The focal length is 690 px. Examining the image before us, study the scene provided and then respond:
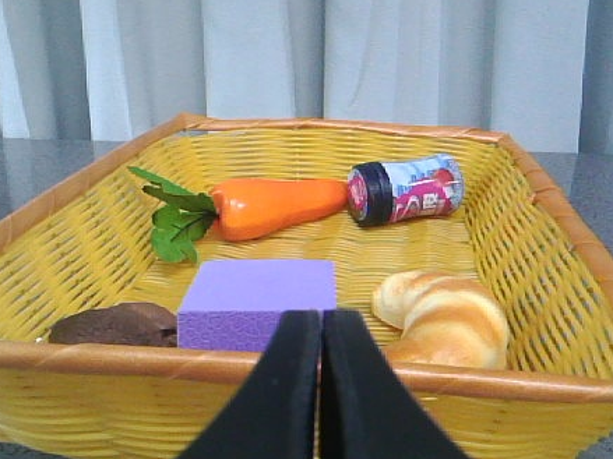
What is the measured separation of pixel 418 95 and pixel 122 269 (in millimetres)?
417

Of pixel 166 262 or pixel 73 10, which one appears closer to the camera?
pixel 166 262

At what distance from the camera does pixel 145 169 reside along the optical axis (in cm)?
48.1

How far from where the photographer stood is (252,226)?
1.557 ft

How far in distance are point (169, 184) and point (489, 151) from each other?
263 millimetres

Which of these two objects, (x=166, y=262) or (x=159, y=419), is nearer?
(x=159, y=419)

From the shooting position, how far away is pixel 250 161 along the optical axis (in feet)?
1.89

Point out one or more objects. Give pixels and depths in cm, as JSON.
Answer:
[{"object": "yellow basket", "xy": [549, 381], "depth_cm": 21.4}, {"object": "croissant", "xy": [444, 315], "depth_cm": 31.3}, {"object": "purple block", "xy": [259, 306], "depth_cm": 26.3}]

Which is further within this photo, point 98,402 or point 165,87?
point 165,87

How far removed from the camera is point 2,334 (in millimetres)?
302

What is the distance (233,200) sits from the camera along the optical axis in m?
0.47

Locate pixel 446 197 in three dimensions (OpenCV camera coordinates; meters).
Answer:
(0.105, -0.024, 0.514)

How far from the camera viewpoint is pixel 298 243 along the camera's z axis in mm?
486

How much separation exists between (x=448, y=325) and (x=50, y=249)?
0.20 meters

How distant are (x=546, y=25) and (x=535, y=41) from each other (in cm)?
1.8

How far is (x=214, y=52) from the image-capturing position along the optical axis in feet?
2.40

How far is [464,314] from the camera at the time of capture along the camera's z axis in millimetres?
315

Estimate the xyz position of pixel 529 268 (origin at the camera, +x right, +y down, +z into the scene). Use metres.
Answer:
(0.123, 0.021, 0.379)
